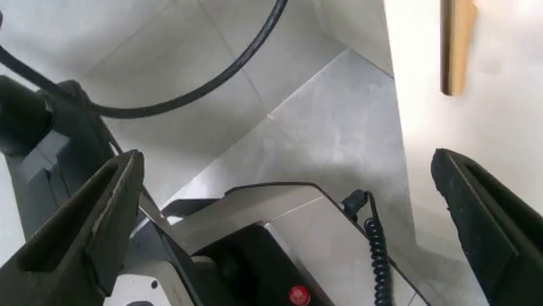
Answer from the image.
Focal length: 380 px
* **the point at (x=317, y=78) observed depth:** 94 centimeters.
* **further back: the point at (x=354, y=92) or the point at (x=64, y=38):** The point at (x=354, y=92).
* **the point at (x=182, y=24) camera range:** 70 centimeters.
